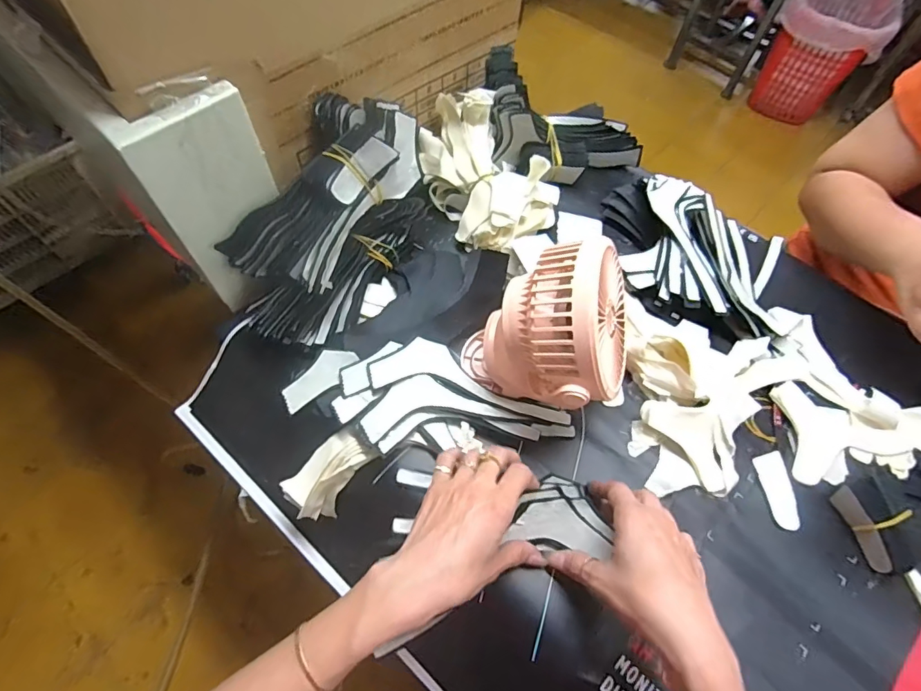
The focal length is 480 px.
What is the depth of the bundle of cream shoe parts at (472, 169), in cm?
55.9
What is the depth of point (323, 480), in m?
0.434
